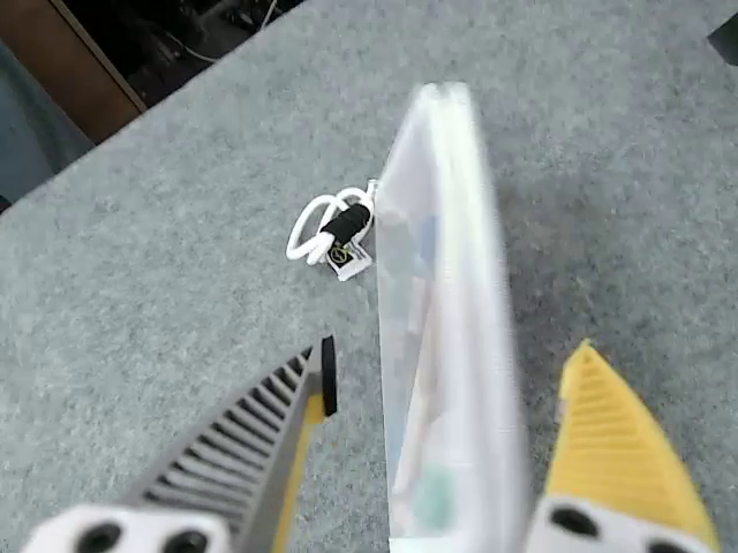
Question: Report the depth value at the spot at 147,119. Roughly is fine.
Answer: 18 inches

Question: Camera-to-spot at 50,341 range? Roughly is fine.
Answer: 14 inches

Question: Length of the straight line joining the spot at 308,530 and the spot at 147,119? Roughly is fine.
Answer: 14 inches

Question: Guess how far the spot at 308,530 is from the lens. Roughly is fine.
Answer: 11 inches

